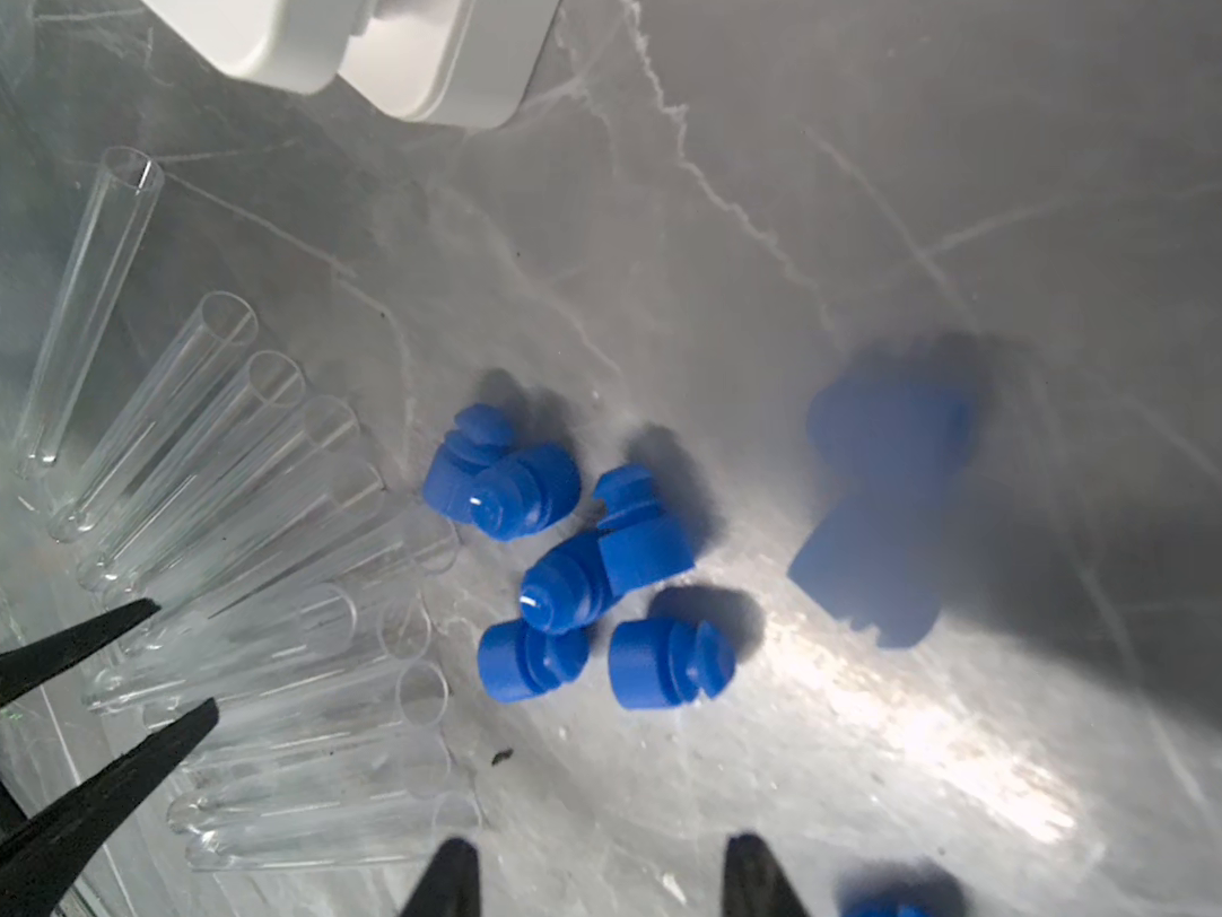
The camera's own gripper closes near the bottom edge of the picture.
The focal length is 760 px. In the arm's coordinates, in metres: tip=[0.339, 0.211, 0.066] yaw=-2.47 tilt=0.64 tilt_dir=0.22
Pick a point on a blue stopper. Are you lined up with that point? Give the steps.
Blue stopper: pixel (674, 665)
Where the gripper would land if lowered vertically: (747, 694)
Offset right in the image ≈ -0.009 m
Offset up in the image ≈ 0.007 m
Image right, in the arm's axes = (cos(yaw), sin(yaw)) = (cos(-2.47), sin(-2.47)) = (-0.783, -0.622)
Image up, in the arm's axes = (-sin(yaw), cos(yaw)) = (0.622, -0.783)
Move = offset right × image right + offset up × image up = -0.009 × (-0.783, -0.622) + 0.007 × (0.622, -0.783) = (0.011, 0.000) m
New position = tip + move = (0.339, 0.211) + (0.011, 0.000) = (0.350, 0.211) m
Distance to move = √(0.011² + 0.000²) = 0.011 m
Lined up (within 0.02 m)? 0.011 < 0.02, so yes
